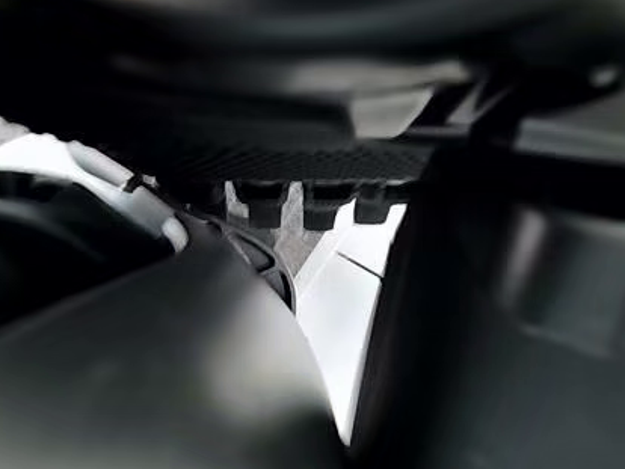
greater camera distance (the spot at 514,323, the spot at 302,353):
The spot at 302,353.
the spot at 544,327 camera depth:
0.05 meters.
camera proximity the spot at 523,329 vs the spot at 393,175:
The spot at 523,329.
the spot at 141,353 depth (from camera):
0.06 meters.
distance between the spot at 544,327 and the spot at 393,175:
0.04 meters.
the spot at 358,139 depth:
0.07 meters.
estimated 3D distance, the spot at 302,353 to the spot at 523,329:
0.05 meters.
